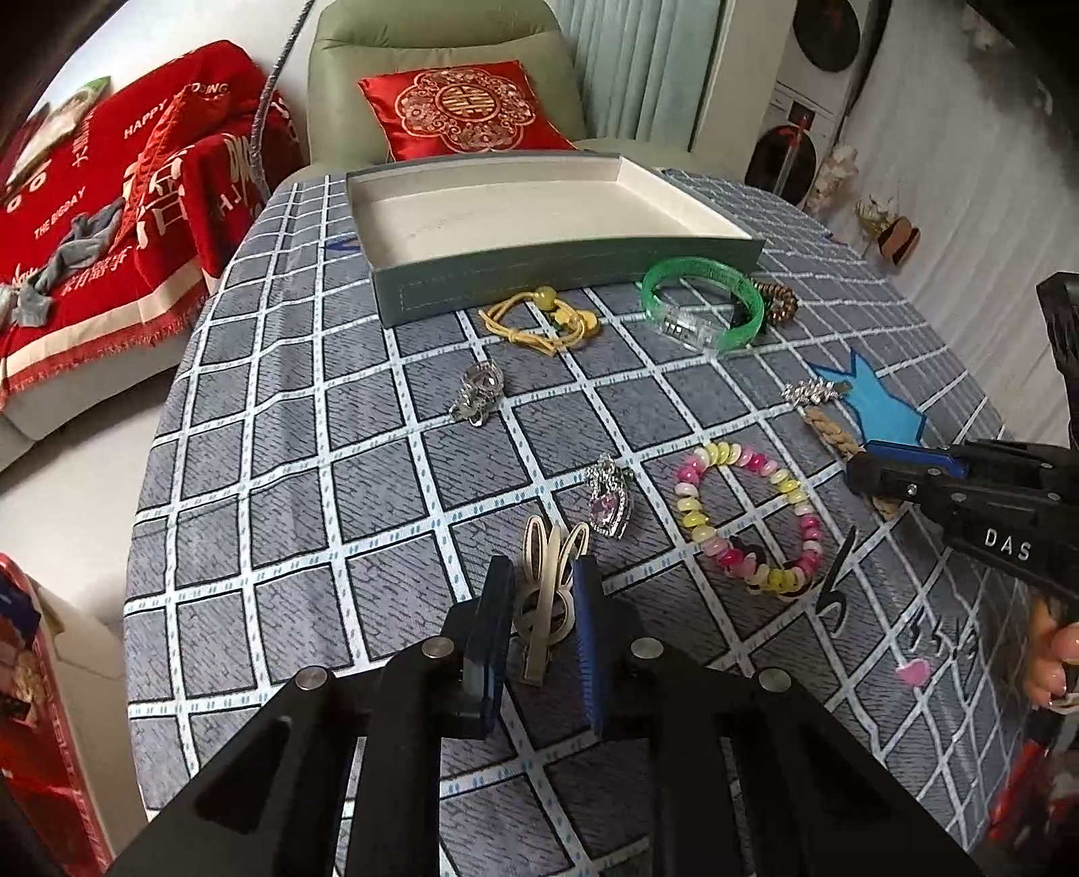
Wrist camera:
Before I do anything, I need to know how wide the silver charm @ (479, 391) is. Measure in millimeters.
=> 18 millimeters
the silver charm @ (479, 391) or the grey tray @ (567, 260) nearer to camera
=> The silver charm
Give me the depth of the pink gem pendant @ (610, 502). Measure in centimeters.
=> 14.9 centimeters
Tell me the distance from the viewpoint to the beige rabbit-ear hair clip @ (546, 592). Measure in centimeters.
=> 12.5 centimeters
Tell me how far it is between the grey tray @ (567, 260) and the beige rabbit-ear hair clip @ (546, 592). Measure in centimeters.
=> 17.3 centimeters
